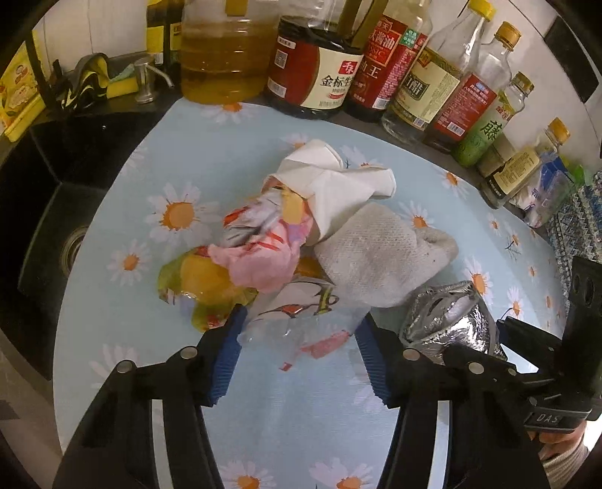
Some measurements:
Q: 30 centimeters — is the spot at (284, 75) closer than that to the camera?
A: Yes
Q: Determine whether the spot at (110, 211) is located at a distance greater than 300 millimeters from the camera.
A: No
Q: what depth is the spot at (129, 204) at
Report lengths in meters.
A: Its depth is about 0.151 meters.
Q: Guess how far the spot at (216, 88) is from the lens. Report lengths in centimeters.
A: Its depth is about 20.7 centimeters.
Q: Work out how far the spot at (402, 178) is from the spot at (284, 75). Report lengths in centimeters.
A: approx 17.3 centimeters
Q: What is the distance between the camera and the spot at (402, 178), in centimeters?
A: Roughly 23.7 centimeters.
